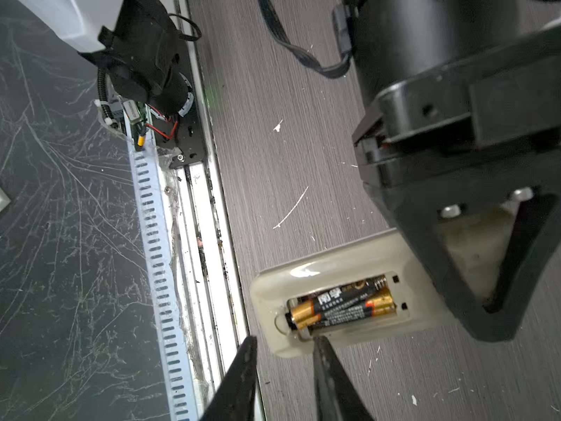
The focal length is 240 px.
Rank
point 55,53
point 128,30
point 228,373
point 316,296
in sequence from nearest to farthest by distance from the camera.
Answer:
1. point 228,373
2. point 316,296
3. point 128,30
4. point 55,53

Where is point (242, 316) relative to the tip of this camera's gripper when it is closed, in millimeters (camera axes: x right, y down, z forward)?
(-57, 93, 250)

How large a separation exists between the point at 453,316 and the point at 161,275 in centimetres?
35.7

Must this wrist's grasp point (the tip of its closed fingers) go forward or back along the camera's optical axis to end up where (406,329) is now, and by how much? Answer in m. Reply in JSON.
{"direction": "forward", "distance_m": 0.020}

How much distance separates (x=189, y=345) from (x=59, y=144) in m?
0.35

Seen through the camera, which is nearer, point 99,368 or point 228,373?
point 228,373

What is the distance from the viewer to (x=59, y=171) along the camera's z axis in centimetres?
37.4

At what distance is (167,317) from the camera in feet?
1.14

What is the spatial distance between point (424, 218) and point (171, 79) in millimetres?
341

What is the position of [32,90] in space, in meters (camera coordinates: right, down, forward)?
(-0.393, -0.179, 0.389)

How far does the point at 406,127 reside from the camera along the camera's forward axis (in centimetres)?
6.2

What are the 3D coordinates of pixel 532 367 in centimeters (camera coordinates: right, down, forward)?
(35.0, 20.4, 31.5)

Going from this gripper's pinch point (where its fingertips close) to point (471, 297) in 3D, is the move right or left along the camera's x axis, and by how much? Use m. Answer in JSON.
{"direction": "right", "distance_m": 0.076}

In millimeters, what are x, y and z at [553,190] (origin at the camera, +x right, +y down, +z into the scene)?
(86, -6, 72)

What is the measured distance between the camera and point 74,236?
0.36 metres

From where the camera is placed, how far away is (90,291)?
356mm

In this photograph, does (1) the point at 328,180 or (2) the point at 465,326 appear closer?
(2) the point at 465,326

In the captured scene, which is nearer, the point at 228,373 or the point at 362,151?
the point at 228,373

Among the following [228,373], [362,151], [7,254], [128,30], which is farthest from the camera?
[7,254]

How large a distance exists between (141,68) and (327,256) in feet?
0.89

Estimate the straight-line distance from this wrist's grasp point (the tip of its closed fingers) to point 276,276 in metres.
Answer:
0.04

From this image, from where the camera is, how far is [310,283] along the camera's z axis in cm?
12.0

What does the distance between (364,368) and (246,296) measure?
7.62 inches

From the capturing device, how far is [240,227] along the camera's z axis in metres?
0.35

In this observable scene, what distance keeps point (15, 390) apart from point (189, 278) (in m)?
0.29

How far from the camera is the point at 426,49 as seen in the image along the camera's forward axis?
0.07 metres

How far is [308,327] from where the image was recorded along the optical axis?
12.6 cm
